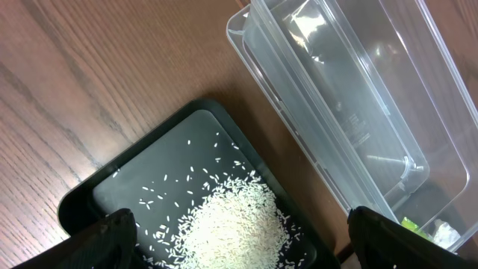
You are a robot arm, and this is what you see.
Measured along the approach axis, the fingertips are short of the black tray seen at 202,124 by 19.0 cm.
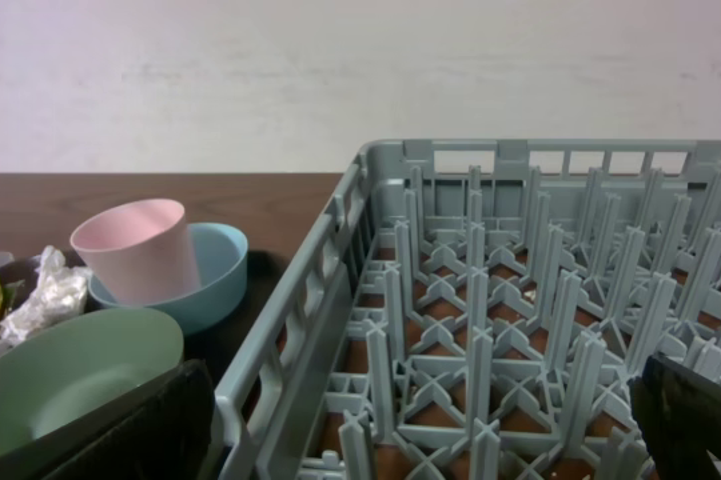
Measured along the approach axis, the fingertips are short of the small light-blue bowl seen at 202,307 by 21.0 cm.
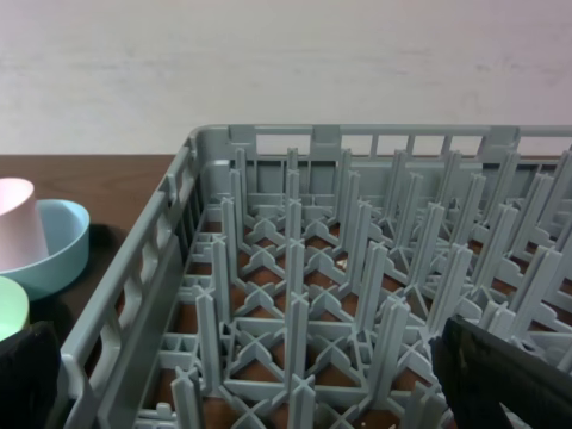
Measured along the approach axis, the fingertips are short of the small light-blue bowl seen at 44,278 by 20.7 cm.
